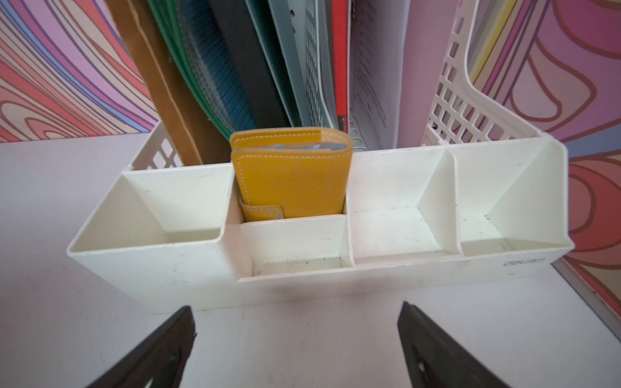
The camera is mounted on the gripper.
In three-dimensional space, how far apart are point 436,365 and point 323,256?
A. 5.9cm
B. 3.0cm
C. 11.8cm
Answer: C
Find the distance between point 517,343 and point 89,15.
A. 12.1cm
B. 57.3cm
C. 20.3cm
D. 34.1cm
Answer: B
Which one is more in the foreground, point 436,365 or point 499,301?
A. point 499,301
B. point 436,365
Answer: B
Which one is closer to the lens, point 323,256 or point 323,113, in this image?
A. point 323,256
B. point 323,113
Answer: B
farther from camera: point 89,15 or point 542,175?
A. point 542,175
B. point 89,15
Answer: B
